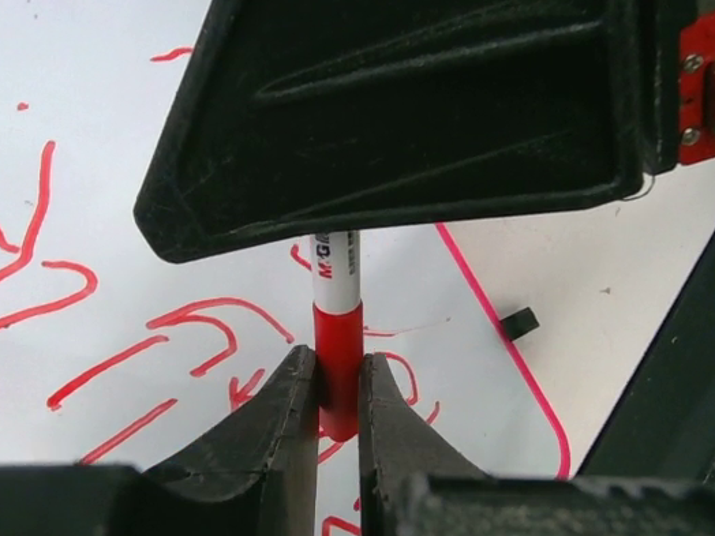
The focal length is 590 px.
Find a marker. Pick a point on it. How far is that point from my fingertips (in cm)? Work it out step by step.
Where the fingertips would meet: pixel (340, 363), depth ≈ 14.9 cm
Marker: pixel (337, 308), depth ≈ 12.8 cm
Forward = object depth - fingertip depth = 12.8 - 14.9 = -2.1 cm
Right of the fingertips ≈ 0.0 cm
Down from the fingertips ≈ -1.4 cm
Straight-line distance = √(forward² + right² + down²) = √((-2.1)² + 0.0² + (-1.4)²) = 2.5 cm
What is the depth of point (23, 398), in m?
0.194
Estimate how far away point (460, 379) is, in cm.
30.4
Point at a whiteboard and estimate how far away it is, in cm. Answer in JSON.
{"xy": [0, 337], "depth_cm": 19.7}
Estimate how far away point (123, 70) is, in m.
0.261
